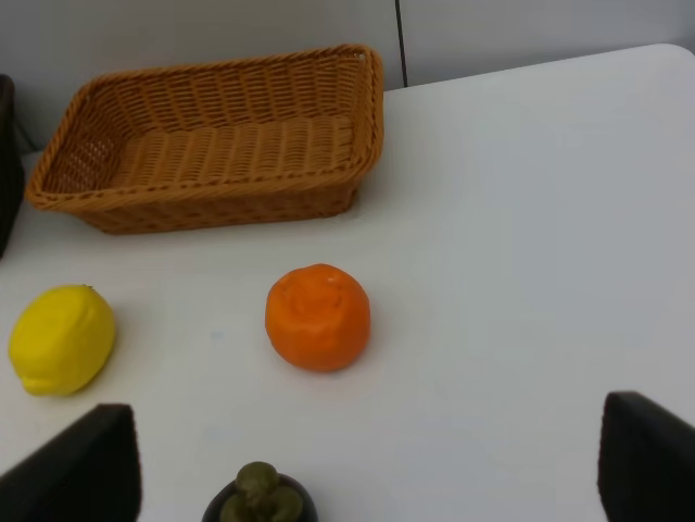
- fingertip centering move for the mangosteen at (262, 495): 46 millimetres to the left, 163 millimetres down
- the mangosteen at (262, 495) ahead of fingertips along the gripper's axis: 167 millimetres
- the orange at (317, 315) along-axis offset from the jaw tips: 274 millimetres
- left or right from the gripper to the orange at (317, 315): left
